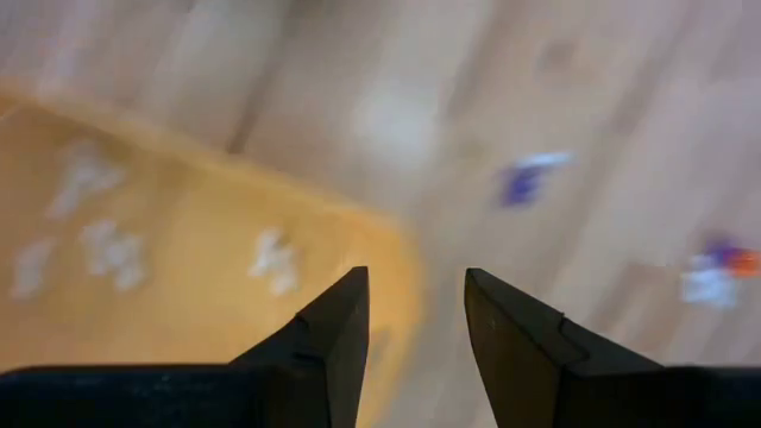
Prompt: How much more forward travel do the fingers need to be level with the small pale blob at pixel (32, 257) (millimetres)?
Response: 64 millimetres

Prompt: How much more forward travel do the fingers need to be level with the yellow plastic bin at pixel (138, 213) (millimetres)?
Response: 78 millimetres

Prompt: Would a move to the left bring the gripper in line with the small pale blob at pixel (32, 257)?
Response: yes

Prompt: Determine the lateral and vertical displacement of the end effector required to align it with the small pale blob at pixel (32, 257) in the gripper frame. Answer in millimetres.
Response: left 175 millimetres and down 23 millimetres

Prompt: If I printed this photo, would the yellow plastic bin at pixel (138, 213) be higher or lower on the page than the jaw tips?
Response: higher

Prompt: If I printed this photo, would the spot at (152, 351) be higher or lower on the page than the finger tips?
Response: lower

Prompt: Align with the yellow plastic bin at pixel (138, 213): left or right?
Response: left

